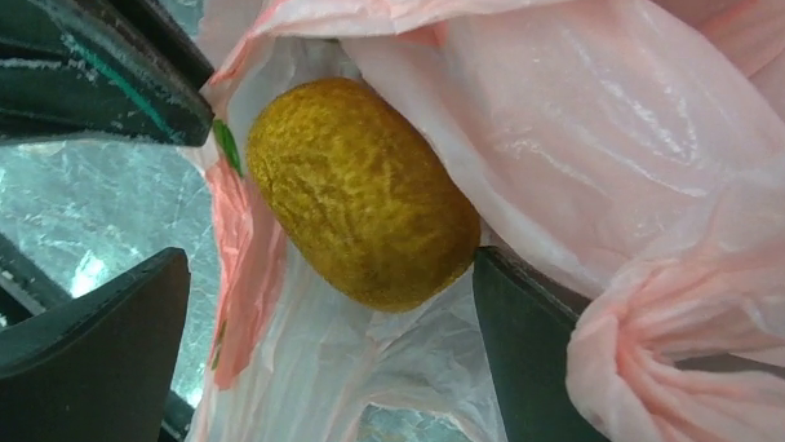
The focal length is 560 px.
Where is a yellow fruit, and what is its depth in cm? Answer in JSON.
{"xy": [373, 212], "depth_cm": 12.5}
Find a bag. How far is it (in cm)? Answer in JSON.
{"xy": [579, 21], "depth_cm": 10.9}
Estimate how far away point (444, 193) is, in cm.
12.8
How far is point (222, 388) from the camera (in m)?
0.176
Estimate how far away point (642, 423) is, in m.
0.068
